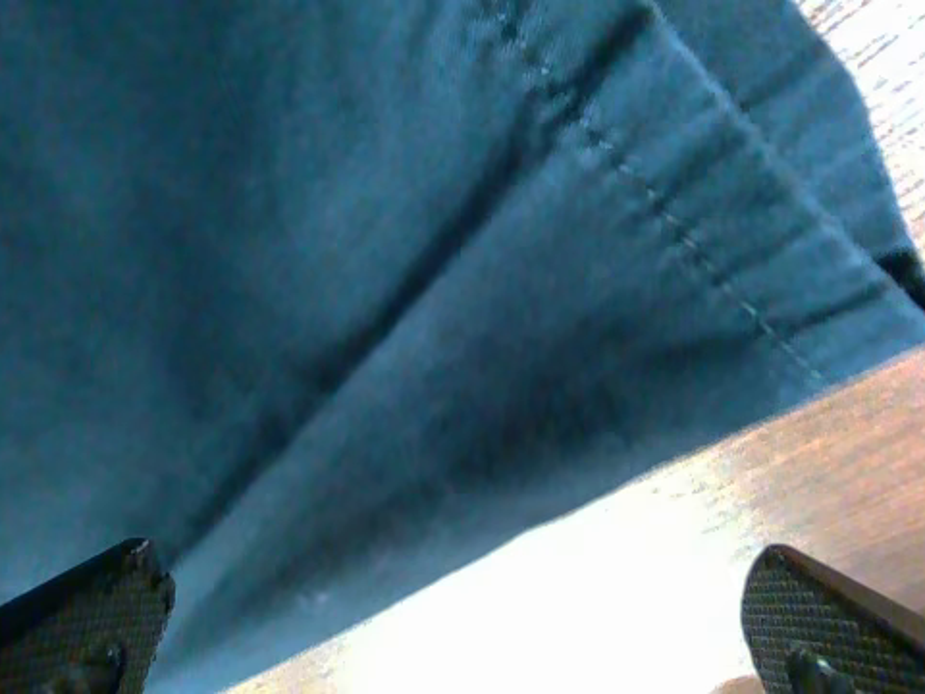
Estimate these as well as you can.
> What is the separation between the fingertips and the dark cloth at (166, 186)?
0.072 metres
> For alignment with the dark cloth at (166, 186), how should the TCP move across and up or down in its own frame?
left 0.043 metres, then up 0.054 metres
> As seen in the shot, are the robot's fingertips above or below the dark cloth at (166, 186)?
below
